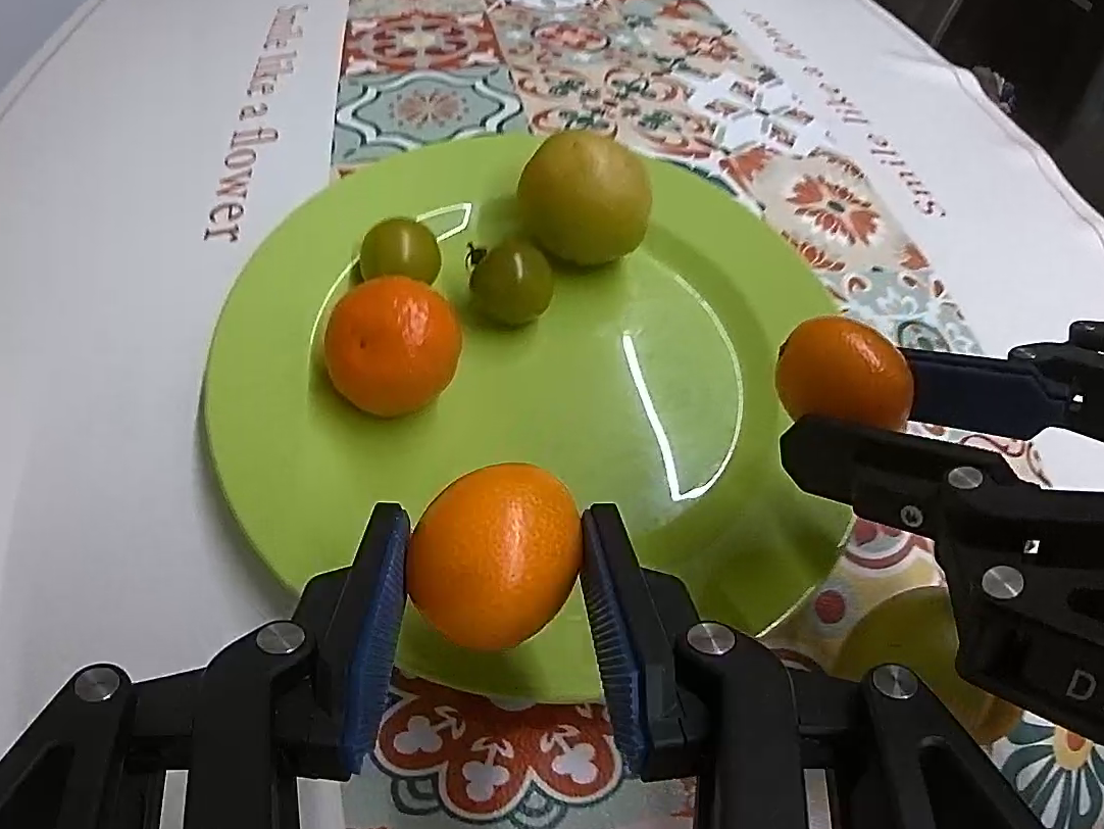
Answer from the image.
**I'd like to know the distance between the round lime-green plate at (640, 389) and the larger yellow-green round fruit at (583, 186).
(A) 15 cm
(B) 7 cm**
B

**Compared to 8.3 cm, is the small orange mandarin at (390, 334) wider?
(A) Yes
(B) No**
B

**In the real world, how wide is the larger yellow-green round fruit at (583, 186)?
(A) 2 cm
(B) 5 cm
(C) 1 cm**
B

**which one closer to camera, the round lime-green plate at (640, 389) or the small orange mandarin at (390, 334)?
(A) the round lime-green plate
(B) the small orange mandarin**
B

